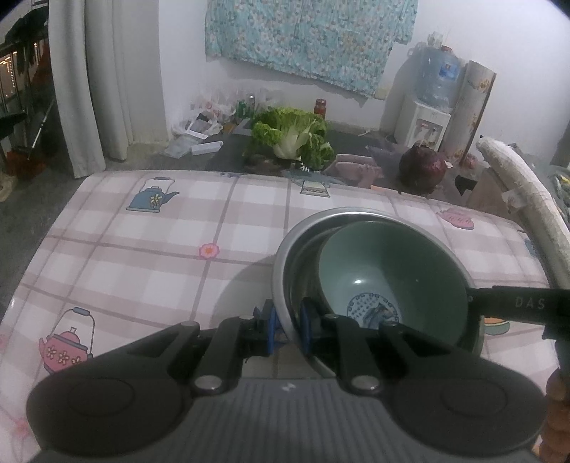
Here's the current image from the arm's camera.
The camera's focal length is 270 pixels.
The surface at (x=213, y=309) is at a depth of 22.3 centimeters.
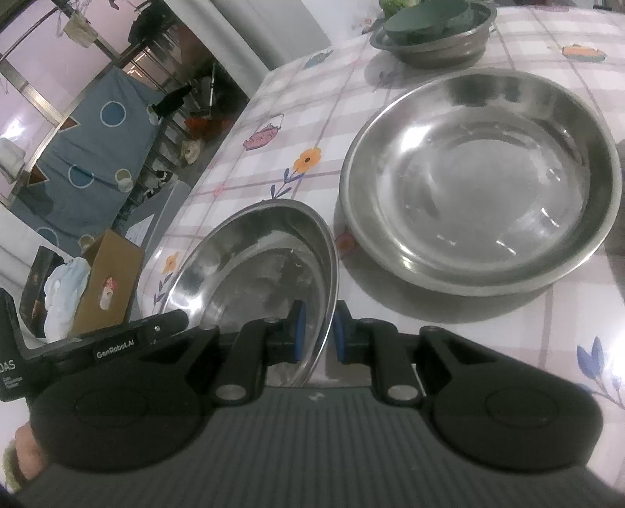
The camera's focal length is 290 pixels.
The surface at (x=297, y=269) is at a depth of 19.2 centimeters.
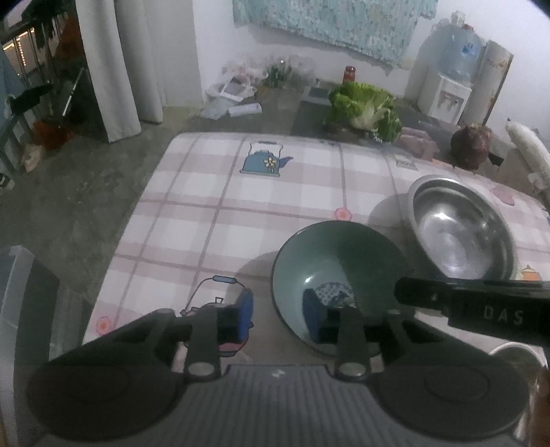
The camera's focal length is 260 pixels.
The surface at (x=363, y=228) is at a depth of 20.6 centimeters.
